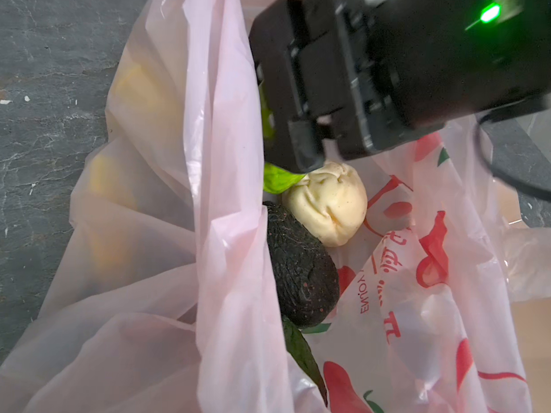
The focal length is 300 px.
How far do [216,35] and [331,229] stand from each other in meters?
0.14

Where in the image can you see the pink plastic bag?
(237, 268)

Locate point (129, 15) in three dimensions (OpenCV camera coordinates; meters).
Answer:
(-0.160, -0.194, 0.306)

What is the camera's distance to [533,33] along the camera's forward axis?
96 mm

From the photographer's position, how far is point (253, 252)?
0.274ft

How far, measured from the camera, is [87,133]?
22.3 cm

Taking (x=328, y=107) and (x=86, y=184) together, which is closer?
(x=328, y=107)

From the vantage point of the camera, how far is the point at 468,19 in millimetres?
102

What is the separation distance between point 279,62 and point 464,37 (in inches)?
2.51

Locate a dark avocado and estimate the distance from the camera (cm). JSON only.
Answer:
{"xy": [301, 277], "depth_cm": 17.6}

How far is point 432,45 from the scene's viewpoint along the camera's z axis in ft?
0.37

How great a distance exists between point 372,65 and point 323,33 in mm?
24

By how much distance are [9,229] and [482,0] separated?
252 mm

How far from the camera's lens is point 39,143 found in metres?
0.20

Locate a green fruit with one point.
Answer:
(275,182)

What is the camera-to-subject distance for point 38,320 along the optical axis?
15.7 centimetres

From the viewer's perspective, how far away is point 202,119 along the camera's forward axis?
0.09 meters

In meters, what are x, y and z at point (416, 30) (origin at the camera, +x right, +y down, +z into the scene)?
(0.051, -0.061, 0.114)

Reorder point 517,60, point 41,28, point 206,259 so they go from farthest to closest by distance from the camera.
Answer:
point 41,28 > point 517,60 > point 206,259

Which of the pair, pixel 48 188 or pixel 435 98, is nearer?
pixel 435 98
